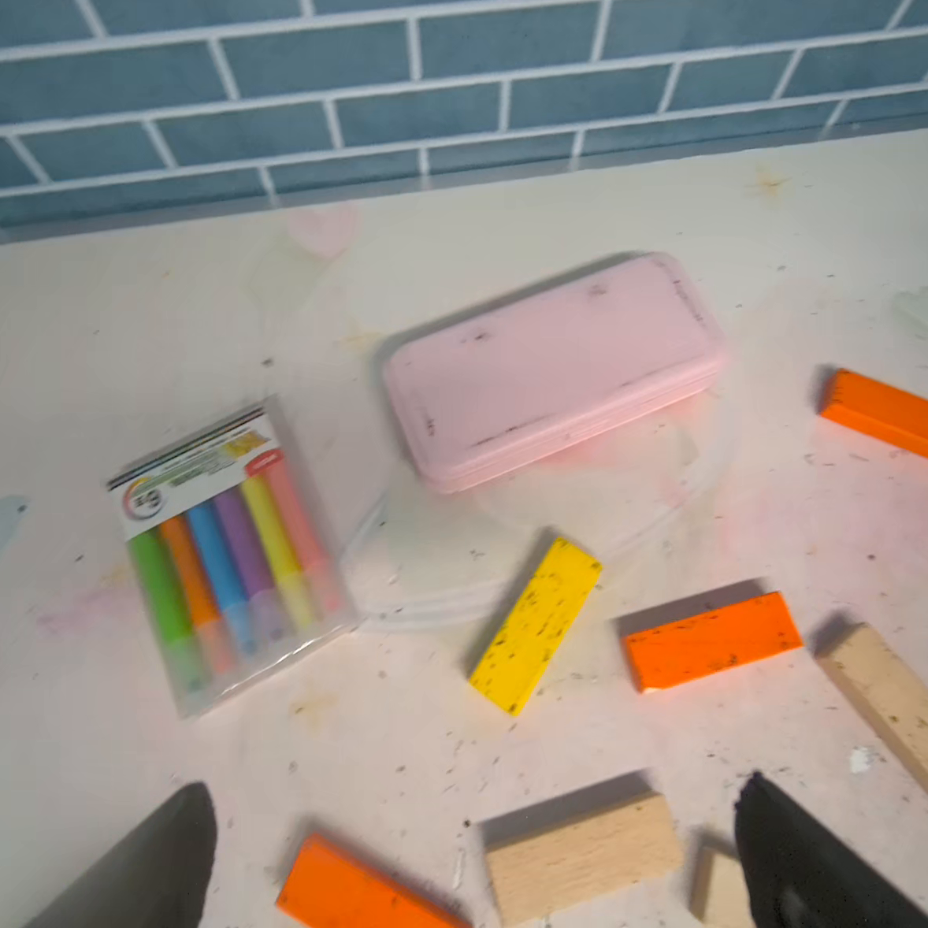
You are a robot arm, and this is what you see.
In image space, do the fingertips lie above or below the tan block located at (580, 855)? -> In the 2D image, the fingertips are above the tan block located at (580, 855).
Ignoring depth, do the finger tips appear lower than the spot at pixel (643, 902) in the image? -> No.
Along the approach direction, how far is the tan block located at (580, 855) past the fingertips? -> Roughly 85 mm ahead of the tips.
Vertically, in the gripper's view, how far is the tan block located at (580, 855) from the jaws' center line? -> I'd say 164 mm down.
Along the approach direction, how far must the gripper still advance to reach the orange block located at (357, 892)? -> Approx. 76 mm.
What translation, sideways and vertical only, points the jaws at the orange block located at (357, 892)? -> 53 mm left and 174 mm down to line up with the orange block located at (357, 892).
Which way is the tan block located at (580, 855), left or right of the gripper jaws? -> I'd say right.
